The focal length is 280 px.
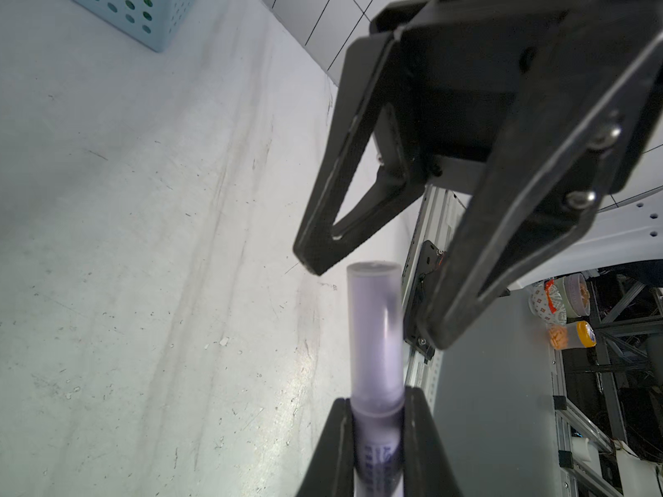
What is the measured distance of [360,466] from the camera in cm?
7.7

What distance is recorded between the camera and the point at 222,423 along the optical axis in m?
0.262

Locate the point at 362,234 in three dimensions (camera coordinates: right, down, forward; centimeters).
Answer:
(1.5, -0.6, 12.9)

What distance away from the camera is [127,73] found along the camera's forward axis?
12.32 inches

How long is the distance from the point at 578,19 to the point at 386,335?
8.4 cm

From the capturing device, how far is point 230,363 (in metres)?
0.281

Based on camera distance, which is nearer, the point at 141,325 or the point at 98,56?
the point at 141,325

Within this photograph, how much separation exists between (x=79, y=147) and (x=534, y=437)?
0.826 meters

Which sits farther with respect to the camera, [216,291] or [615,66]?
[216,291]

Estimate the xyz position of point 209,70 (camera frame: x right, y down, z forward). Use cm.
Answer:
(-15.0, -21.0, 37.1)

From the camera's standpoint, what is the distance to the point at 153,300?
264mm

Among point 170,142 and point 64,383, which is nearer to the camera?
point 64,383

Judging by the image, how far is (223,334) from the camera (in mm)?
285

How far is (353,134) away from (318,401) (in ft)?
0.980

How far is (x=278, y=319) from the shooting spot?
1.049 ft

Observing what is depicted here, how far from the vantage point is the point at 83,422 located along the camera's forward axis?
219 millimetres

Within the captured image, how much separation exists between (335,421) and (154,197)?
28.7 centimetres
